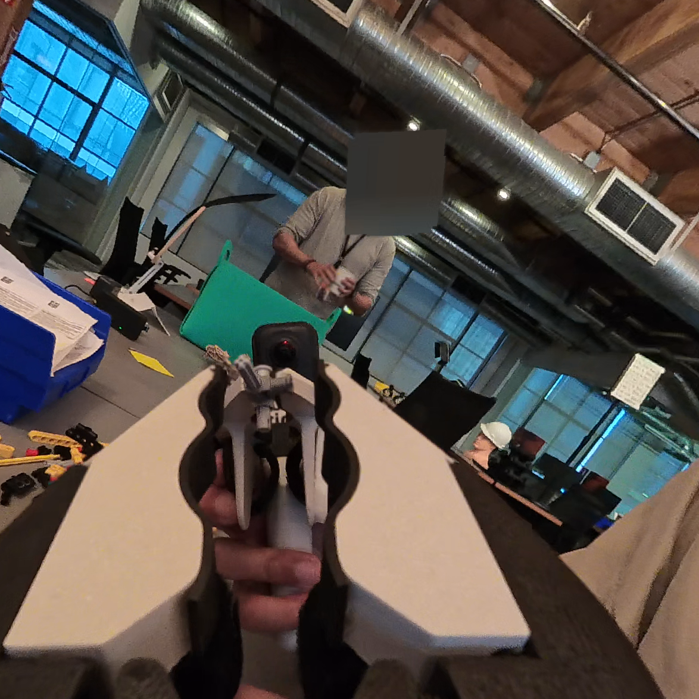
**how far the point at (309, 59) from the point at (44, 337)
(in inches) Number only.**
206.4

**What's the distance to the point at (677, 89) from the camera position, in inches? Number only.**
142.3

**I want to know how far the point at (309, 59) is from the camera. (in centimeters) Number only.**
491.8

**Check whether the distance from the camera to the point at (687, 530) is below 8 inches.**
No.

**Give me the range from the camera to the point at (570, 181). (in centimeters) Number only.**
381.6

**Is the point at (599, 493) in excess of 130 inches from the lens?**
Yes.

